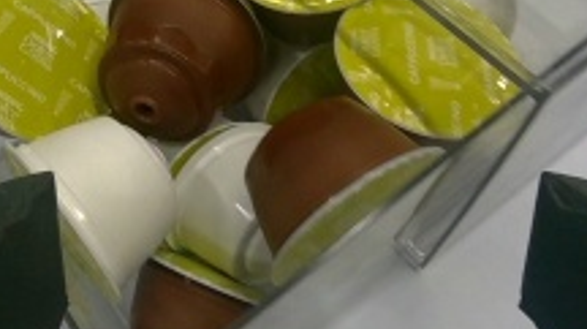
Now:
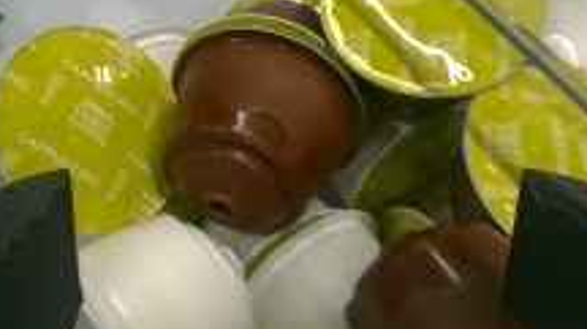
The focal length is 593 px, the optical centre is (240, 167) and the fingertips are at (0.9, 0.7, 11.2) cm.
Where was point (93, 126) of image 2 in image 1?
[39, 54]
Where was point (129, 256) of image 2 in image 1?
[71, 145]
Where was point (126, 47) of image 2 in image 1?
out of view
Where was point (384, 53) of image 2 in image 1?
out of view
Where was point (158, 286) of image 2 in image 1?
[96, 165]
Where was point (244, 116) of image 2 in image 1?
[161, 31]
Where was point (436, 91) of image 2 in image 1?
[313, 8]
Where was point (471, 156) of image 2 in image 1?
[340, 53]
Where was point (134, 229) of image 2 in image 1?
[74, 126]
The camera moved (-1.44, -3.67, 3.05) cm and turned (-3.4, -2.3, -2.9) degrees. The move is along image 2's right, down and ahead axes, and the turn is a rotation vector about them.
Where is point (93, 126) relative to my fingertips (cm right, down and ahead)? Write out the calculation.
Same point in image 1: (39, 54)
Lens distortion: small
With the camera's turn undone = (39, 54) rotated by (3.4, 2.3, 2.9) degrees = (69, 9)
Parallax in y = 9 - 126 = -117 px
Pixels from centre = 9 - 167 = -158 px
Depth = (focal length × move down - pixels from centre × move ahead) / parallax = (593 × (-3.67) - (-158) × 3.05) / (-117) = (-2176.31 - (-481.9)) / (-117) = -1694.41 / (-117) = 14.5 cm
Right of the camera = (x - centre x) × depth / focal length = (93 - 240) × 14.5 / 593 = -3.6 cm
Down from the camera = (y - centre y) × depth / focal length = (126 - 167) × 14.5 / 593 = -1.0 cm
From the fingertips = (right, down, depth) - fingertips = (-3.6, -1.0, 14.5) - (0.9, 0.7, 11.2) = (-4.5, -1.7, 3.3) cm
Between the fingers? no
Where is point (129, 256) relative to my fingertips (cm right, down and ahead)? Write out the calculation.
Same point in image 1: (71, 145)
Lens distortion: small
With the camera's turn undone = (71, 145) rotated by (3.4, 2.3, 2.9) degrees = (98, 102)
Parallax in y = 102 - 256 = -154 px
Pixels from centre = 102 - 167 = -65 px
Depth = (focal length × move down - pixels from centre × move ahead) / parallax = (593 × (-3.67) - (-65) × 3.05) / (-154) = (-2176.31 - (-198.25)) / (-154) = -1978.06 / (-154) = 12.8 cm
Right of the camera = (x - centre x) × depth / focal length = (129 - 240) × 12.8 / 593 = -2.4 cm
Down from the camera = (y - centre y) × depth / focal length = (256 - 167) × 12.8 / 593 = 1.9 cm
From the fingertips = (right, down, depth) - fingertips = (-2.4, 1.9, 12.8) - (0.9, 0.7, 11.2) = (-3.3, 1.2, 1.6) cm
Between the fingers? maybe
